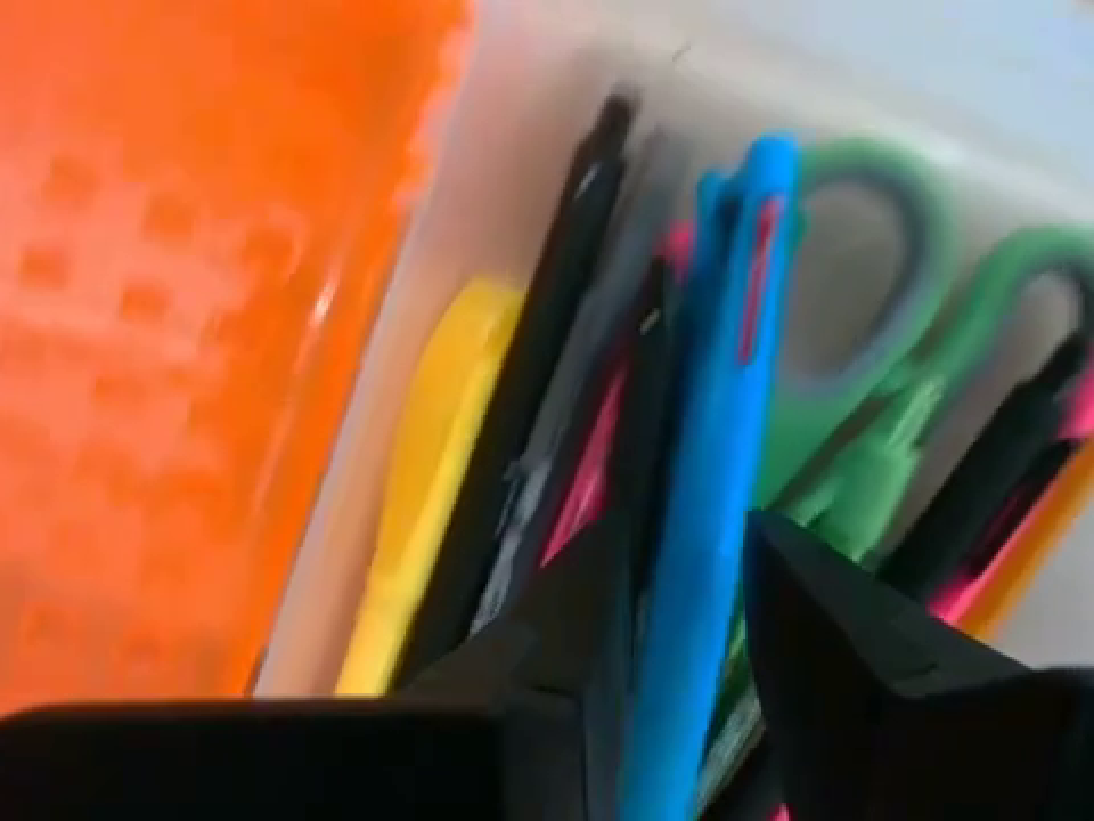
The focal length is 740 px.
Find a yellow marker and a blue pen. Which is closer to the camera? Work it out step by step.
Yellow marker: pixel (427, 477), depth ≈ 13.3 cm
Blue pen: pixel (723, 391), depth ≈ 11.1 cm
Comparison: 11.1 < 13.3
Closer to the camera: blue pen
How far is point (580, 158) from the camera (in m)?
0.133
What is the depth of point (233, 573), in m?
0.143
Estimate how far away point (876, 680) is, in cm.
5.9
